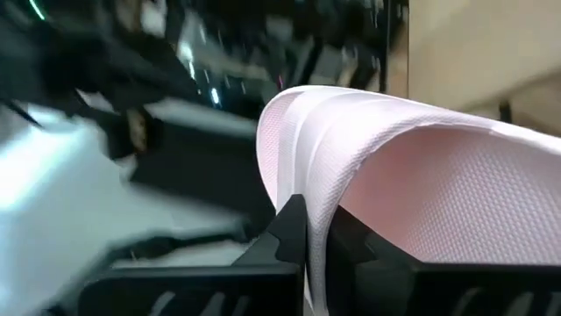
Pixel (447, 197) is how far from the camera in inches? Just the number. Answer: 5.0
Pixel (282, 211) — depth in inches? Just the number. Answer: 3.5
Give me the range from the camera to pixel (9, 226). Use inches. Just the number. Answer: 80.7
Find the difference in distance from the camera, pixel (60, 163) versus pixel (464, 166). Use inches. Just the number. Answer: 78.0
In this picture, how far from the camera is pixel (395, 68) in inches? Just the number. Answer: 23.7
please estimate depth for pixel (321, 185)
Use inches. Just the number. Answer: 3.2
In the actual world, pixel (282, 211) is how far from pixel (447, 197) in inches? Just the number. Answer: 3.2
